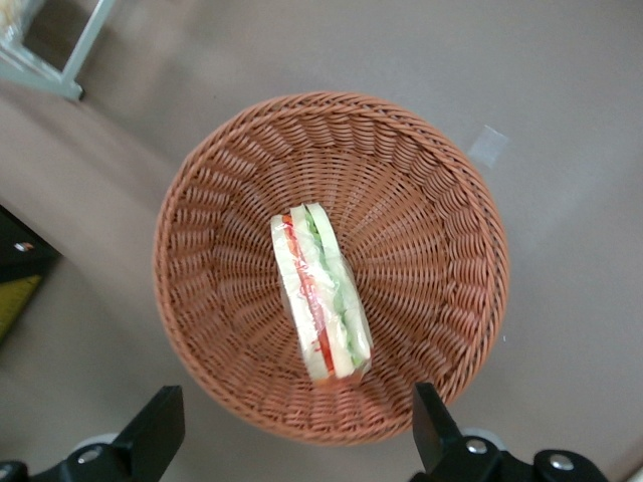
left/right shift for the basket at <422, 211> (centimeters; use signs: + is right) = +9.9
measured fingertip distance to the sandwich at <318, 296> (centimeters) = 11.7
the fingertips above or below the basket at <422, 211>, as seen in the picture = below
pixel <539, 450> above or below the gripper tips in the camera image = below
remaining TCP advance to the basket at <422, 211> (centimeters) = 19.0
